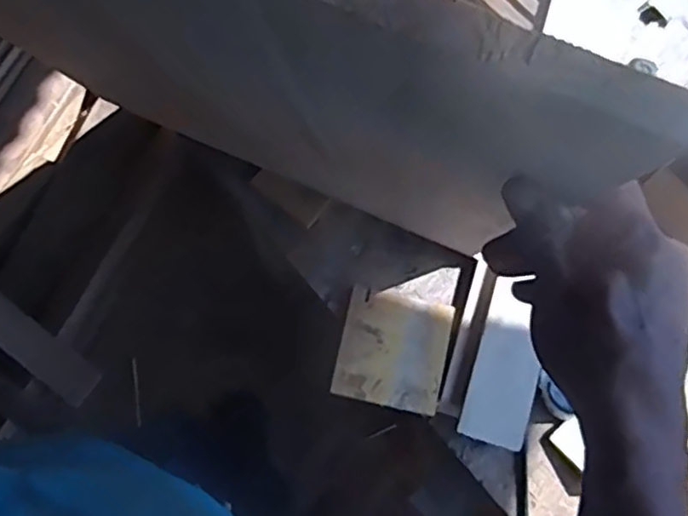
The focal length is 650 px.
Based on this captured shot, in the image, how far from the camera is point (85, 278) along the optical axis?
1260 mm

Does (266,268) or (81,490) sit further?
(266,268)

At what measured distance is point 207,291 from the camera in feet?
4.07

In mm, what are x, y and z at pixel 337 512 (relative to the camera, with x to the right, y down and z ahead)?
(-12, 492, 1261)

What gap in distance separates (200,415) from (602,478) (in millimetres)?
978

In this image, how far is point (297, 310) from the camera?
3.919 feet

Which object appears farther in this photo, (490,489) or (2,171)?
(2,171)

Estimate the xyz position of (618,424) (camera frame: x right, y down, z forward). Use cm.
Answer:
(11.5, 7.0, 27.0)

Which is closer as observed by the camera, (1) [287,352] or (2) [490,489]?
(2) [490,489]

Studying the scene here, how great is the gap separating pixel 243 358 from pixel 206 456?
185 millimetres

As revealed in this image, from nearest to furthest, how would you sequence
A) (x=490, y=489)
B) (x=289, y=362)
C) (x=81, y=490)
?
(x=81, y=490) < (x=490, y=489) < (x=289, y=362)

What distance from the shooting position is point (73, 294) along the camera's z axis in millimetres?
1253

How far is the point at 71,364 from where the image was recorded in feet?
3.99

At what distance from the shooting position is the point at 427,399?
72.3 cm

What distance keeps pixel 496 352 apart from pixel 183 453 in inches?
26.55

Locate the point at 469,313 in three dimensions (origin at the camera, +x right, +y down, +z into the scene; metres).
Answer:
(0.143, 0.064, 0.738)

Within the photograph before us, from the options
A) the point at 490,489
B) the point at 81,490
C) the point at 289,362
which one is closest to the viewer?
the point at 81,490

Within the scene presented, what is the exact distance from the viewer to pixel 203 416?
3.816 feet

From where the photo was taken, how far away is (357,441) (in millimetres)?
1257

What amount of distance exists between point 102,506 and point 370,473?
0.96 metres

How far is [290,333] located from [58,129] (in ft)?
2.14

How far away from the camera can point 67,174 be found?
4.245 ft

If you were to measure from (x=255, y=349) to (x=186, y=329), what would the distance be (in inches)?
5.66
